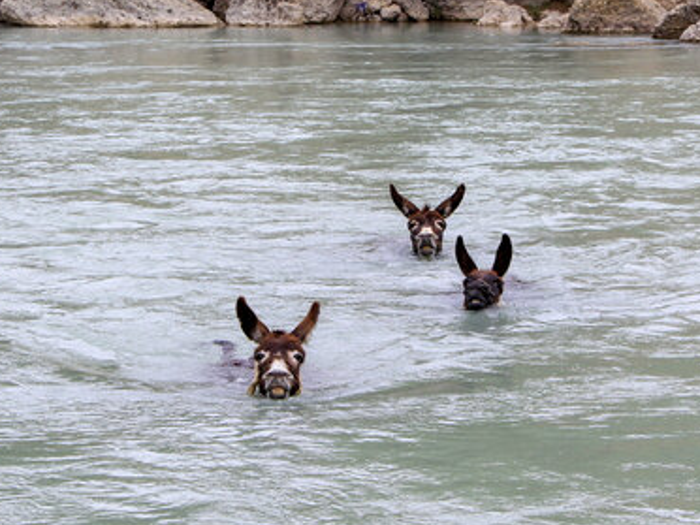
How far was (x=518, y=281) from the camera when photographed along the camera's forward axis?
32.0 ft

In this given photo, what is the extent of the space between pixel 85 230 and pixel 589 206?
4.02m

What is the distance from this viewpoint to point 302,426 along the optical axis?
6.87 meters

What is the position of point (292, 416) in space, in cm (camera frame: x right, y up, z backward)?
(-27, -71, -702)

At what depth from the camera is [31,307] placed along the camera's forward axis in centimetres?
923

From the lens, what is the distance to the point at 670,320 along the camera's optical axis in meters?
8.65

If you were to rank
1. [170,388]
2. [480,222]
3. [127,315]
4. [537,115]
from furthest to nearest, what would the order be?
1. [537,115]
2. [480,222]
3. [127,315]
4. [170,388]

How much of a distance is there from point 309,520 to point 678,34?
2460 cm

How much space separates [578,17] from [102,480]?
26.8m

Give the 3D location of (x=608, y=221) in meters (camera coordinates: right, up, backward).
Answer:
(1.99, 0.32, -11.65)

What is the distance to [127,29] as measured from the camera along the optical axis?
111 feet

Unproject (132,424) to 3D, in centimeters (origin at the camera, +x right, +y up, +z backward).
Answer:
(-99, -74, -694)

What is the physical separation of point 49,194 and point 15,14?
72.3ft

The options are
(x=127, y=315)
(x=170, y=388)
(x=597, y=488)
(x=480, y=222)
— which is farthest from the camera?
(x=480, y=222)

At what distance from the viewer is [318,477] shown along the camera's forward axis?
6171mm

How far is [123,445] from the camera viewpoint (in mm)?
6622

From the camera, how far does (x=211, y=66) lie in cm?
2464

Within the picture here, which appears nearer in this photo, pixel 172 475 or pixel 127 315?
pixel 172 475

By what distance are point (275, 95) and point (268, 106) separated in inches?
47.0

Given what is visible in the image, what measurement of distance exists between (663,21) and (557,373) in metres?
22.4

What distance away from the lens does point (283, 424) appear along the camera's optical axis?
690 cm

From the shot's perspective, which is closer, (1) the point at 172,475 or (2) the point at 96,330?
(1) the point at 172,475

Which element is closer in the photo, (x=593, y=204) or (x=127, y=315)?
(x=127, y=315)
